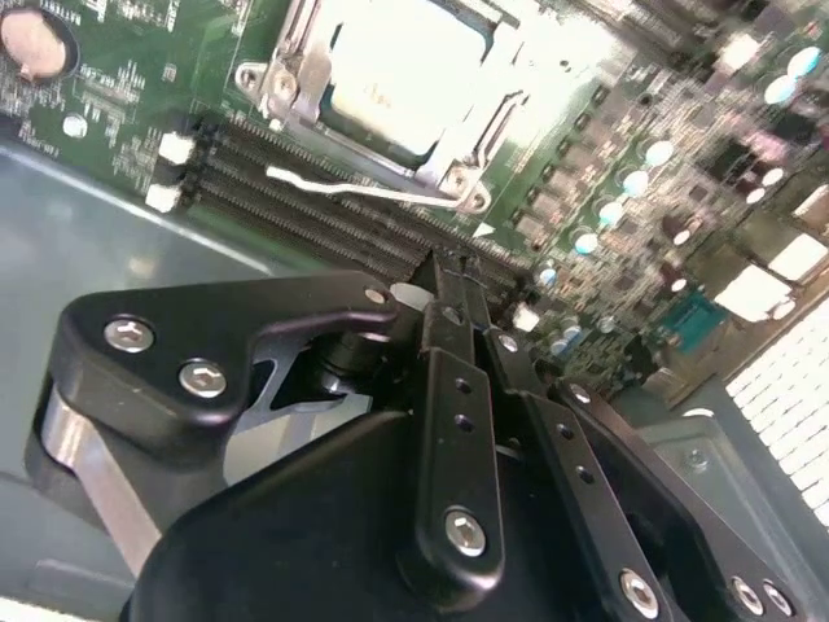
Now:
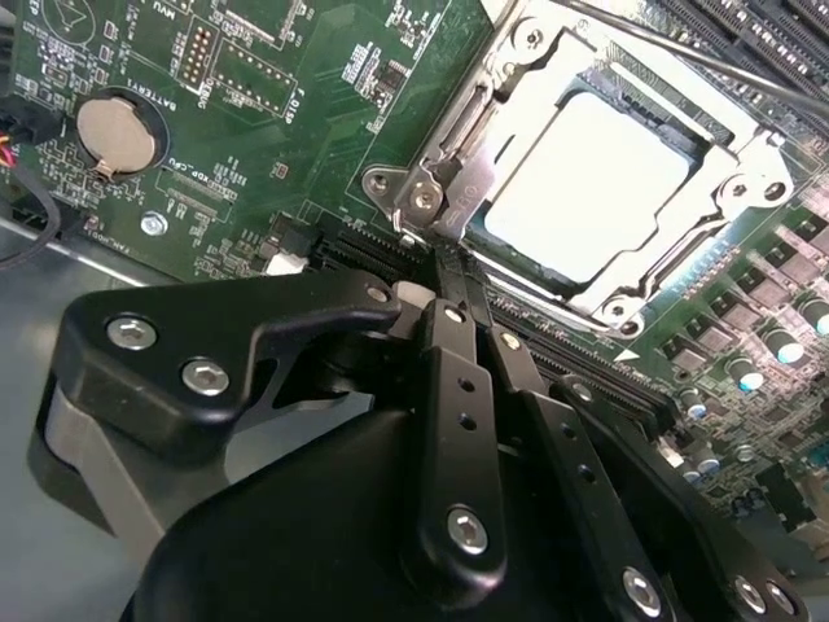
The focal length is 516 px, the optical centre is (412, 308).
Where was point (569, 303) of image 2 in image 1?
[417, 176]
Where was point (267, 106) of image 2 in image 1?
[151, 17]
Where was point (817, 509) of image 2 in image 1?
[668, 366]
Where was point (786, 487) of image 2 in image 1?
[644, 352]
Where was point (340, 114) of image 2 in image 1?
[209, 20]
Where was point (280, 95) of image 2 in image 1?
[160, 7]
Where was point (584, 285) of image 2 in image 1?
[424, 157]
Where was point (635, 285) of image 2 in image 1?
[470, 159]
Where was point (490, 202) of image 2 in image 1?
[333, 85]
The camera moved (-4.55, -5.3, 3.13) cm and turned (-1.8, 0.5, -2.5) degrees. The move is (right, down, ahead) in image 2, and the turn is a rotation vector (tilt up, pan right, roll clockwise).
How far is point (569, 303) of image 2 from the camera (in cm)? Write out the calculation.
Match in image 1: (417, 176)
Lens distortion: small
Without the rotation = (417, 176) rotated by (1.8, -0.5, 2.5) degrees = (419, 159)
Shift in x = 419 − 569 = -150 px
Pixels from centre = 419 − 412 = 7 px
Depth = (focal length × move right − pixels from centre × move ahead) ÷ shift = (516 × (-4.55) − 7 × 3.13) ÷ (-150) = (-2347.8 − 21.91) ÷ (-150) = -2369.71 ÷ (-150) = 15.8 cm
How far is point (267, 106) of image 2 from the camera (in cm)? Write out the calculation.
Match in image 1: (151, 17)
Lens distortion: small
Without the rotation = (151, 17) rotated by (1.8, -0.5, 2.5) degrees = (154, -18)
Shift in y = -18 − 106 = -124 px
Pixels from centre = -18 − 308 = -326 px
Depth = (focal length × move down − pixels from centre × move ahead) ÷ shift = (516 × (-5.3) − (-326) × 3.13) ÷ (-124) = (-2734.8 − (-1020.38)) ÷ (-124) = -1714.42 ÷ (-124) = 13.8 cm
